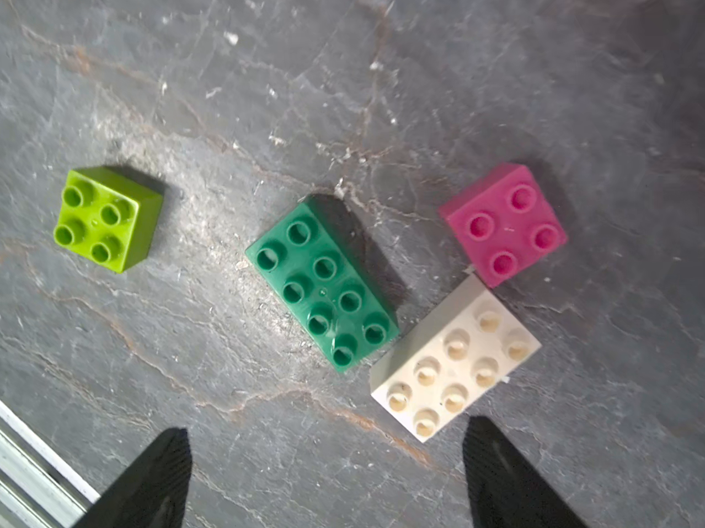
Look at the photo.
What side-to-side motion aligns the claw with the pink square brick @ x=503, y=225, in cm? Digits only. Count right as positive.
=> 6.7
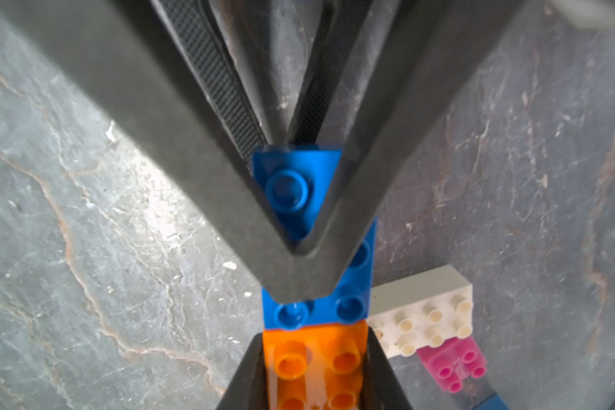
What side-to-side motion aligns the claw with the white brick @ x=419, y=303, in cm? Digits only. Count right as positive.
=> 5.6
